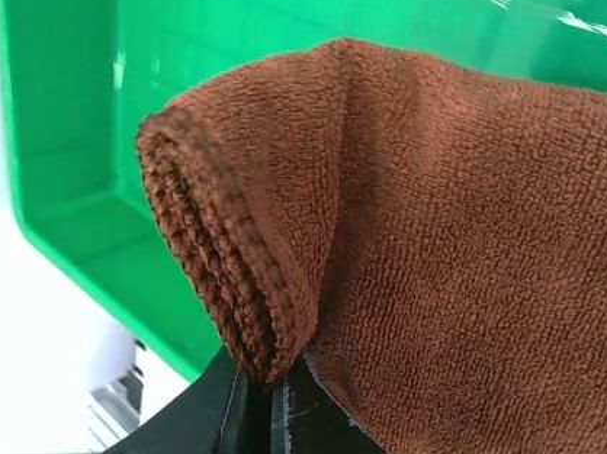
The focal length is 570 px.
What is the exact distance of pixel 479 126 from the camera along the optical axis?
0.458 ft

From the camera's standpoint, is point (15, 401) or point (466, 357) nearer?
point (466, 357)

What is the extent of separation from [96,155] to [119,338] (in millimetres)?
179

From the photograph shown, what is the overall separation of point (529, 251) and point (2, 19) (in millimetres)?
242

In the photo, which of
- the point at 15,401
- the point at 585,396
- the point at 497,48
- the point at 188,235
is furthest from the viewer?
the point at 15,401

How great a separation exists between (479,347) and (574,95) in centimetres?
6.6

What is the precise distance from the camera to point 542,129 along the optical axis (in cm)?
13.7

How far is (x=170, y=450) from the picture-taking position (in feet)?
0.243

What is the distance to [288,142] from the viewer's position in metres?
0.124

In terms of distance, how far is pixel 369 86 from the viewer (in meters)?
0.141

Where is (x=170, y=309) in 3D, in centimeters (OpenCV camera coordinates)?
(-6.4, 4.0, 26.9)

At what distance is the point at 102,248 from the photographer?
29.8 cm

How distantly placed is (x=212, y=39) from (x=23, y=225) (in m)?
0.149

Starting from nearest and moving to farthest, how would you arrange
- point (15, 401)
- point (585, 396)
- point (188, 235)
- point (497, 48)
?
point (188, 235)
point (585, 396)
point (497, 48)
point (15, 401)

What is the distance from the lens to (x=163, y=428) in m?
0.083

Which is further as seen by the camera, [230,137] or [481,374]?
[481,374]

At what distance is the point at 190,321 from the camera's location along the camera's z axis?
264mm

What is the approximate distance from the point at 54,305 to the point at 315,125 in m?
0.326

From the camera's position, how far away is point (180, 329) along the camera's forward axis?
0.260m

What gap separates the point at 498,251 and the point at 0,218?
0.962 feet

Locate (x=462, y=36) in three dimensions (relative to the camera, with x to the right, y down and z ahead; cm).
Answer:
(5.1, -6.1, 18.5)

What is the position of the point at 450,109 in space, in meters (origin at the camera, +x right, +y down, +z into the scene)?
(0.037, -0.029, 0.142)
